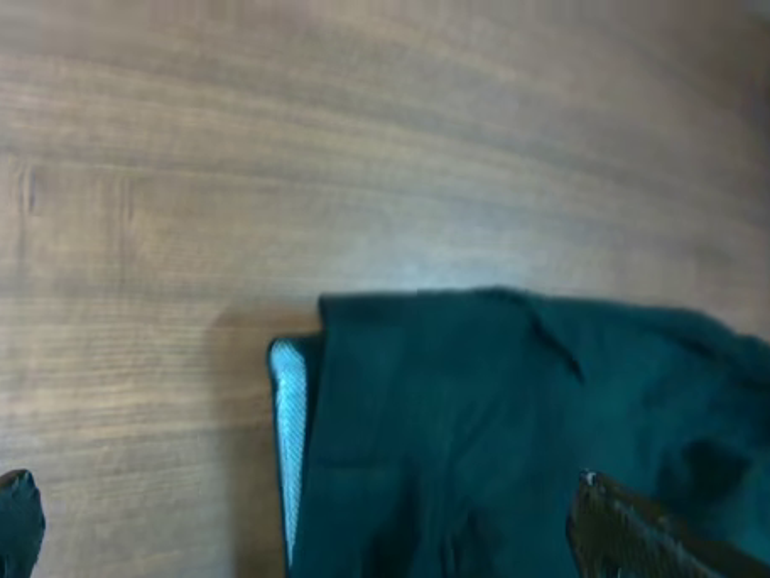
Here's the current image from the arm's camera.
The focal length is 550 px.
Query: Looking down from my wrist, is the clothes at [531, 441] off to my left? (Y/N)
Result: N
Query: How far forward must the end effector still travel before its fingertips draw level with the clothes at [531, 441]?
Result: The clothes at [531, 441] lies ahead of the gripper tips, along the gripper axis, by 151 millimeters.
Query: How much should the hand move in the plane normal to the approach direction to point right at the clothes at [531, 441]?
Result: The in-plane displacement from the gripper axis to the clothes at [531, 441] amounts to 114 millimeters right and 114 millimeters down.
